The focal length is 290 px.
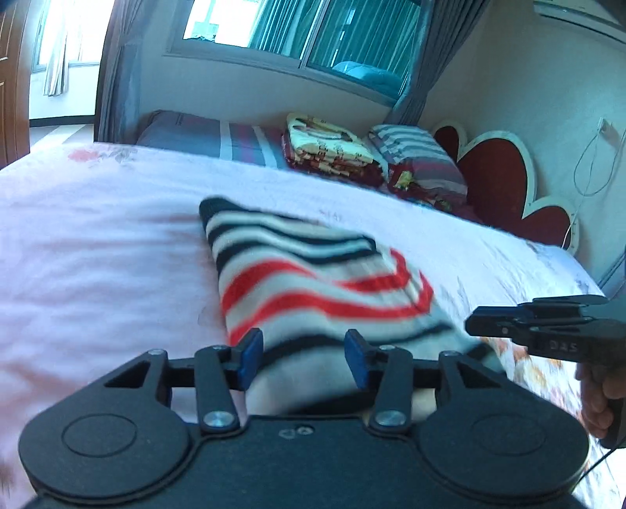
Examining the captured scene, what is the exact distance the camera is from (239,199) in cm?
39.3

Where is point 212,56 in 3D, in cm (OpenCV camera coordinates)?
(-56.7, -126.9, 137.0)

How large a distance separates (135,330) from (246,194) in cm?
27.3

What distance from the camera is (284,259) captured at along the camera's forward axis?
23.6cm

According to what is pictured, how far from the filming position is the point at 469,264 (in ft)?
1.594

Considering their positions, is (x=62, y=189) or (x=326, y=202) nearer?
(x=62, y=189)

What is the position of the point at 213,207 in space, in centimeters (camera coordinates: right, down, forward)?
(-10.0, -6.4, 30.1)

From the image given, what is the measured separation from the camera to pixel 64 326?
0.161 metres

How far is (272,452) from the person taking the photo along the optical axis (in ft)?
0.173

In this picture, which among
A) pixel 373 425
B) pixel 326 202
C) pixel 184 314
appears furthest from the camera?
pixel 326 202

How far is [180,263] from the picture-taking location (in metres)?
0.260

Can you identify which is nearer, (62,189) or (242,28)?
(62,189)

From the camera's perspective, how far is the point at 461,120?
1.822 metres

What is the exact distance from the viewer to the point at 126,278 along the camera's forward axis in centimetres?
22.1

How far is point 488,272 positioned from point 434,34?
196.0 centimetres

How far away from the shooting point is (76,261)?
208 mm

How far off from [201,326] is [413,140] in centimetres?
178.9

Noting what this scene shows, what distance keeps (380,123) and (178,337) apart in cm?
213.8

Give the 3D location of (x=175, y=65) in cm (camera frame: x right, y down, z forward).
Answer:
(-77.5, -119.1, 130.1)

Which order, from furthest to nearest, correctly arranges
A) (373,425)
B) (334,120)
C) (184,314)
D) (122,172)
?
(334,120), (122,172), (184,314), (373,425)

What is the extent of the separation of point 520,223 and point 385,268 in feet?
5.332

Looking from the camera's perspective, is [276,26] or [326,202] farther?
[276,26]

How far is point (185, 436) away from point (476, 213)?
202.0 cm
